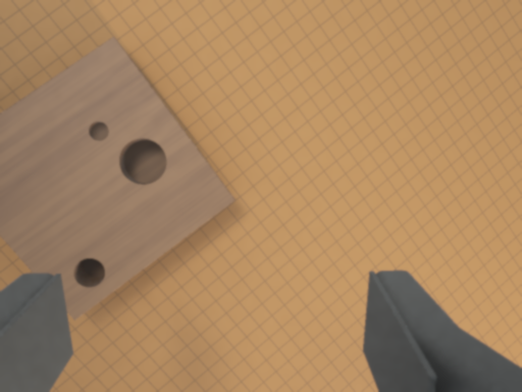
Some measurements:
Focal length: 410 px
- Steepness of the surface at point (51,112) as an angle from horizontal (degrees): 0
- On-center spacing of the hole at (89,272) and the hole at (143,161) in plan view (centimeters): 5.7
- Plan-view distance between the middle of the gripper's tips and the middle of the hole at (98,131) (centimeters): 7.0
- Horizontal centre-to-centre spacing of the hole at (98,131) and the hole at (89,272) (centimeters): 6.5
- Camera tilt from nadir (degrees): 11
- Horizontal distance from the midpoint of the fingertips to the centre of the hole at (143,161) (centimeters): 4.8
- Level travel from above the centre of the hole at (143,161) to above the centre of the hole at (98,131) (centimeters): 2.3
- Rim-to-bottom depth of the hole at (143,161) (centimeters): 1.5
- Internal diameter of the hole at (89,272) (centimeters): 1.4
